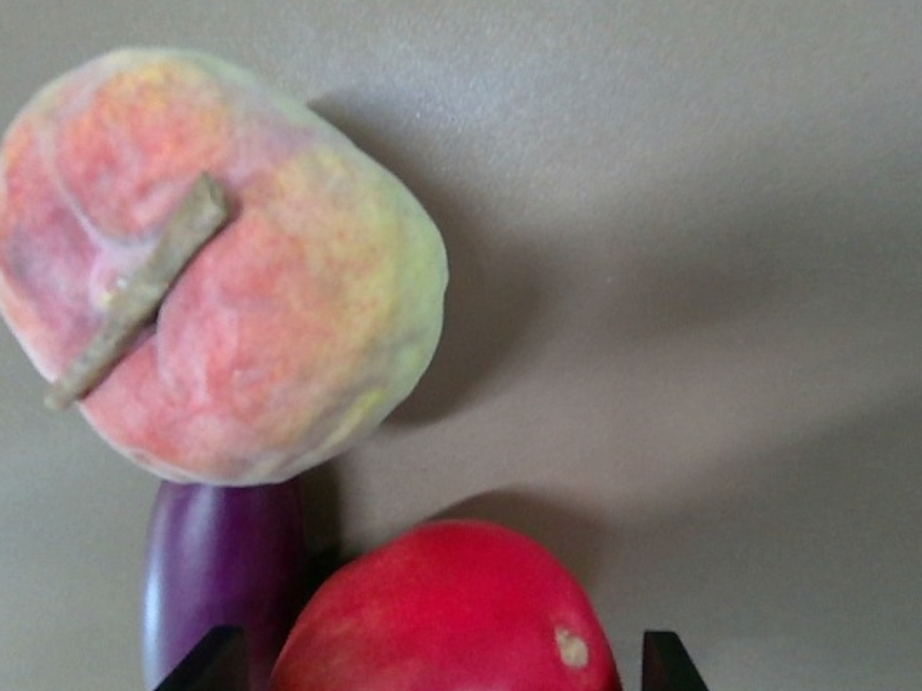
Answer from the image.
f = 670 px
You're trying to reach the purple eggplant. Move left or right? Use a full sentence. With respect to the fingers, the purple eggplant is located on the left.
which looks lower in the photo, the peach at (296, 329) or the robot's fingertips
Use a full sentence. In the photo, the robot's fingertips appear lower than the peach at (296, 329).
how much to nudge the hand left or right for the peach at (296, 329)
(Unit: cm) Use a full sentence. The TCP must translate sideways to align with the peach, by 2.1 cm to the left.
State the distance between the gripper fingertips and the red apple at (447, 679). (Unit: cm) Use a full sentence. Distance from the claw tips to the red apple at (447, 679) is estimated at 4.5 cm.
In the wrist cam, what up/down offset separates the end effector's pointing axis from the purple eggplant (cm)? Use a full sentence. Relative to where the jaws point in the wrist view, the purple eggplant is 2.7 cm up.
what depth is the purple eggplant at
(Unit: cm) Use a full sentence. From the lens, the purple eggplant is about 15.5 cm away.
